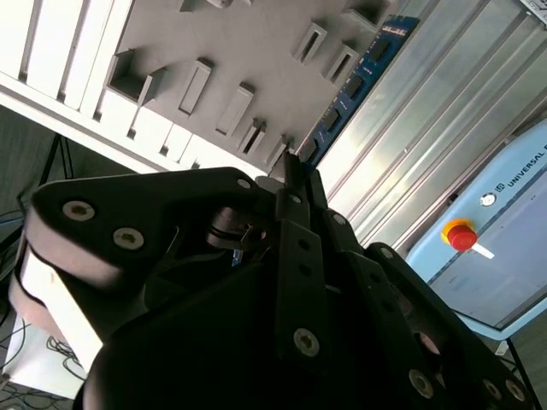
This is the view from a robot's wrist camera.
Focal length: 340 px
Operator: depth of the stick at (354, 81)
Robot: around 0.153 meters
Operator: Depth to the spot at pixel (101, 41), please.
Robot: around 0.329 meters
Operator: Estimate how far from the lens the spot at pixel (30, 395) is.
Robot: around 1.936 meters
Operator: Compared to the spot at pixel (153, 61), how much farther from the lens is the spot at pixel (43, 335)?
Robot: around 1.289 meters
Operator: How distant is the stick at (354, 81) from the spot at pixel (79, 82)?
Robot: around 0.318 meters
Operator: Has the spot at pixel (79, 82) got more than 0.7 meters of space between it and the camera? Write 1 for yes and 0 for no.
Robot: 0
